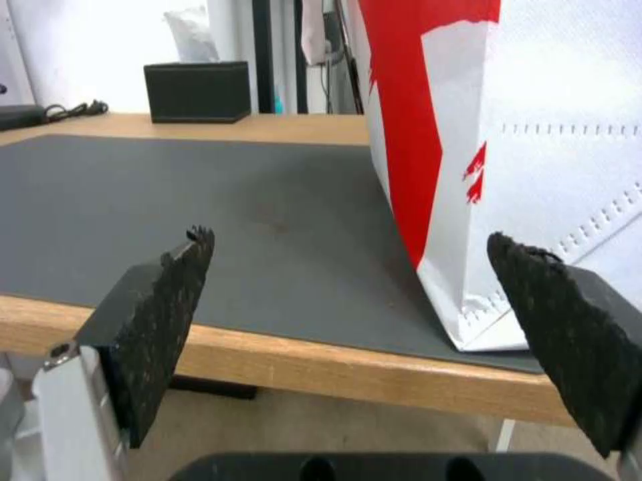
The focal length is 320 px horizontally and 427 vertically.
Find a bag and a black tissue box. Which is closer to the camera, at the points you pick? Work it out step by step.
Bag: at (502, 105), depth ≈ 16.3 cm
Black tissue box: at (186, 92), depth ≈ 71.3 cm
Compare the depths: 16.3 < 71.3
Closer: bag
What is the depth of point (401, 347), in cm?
20.5
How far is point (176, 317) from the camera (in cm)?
9.7
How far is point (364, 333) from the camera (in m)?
0.215
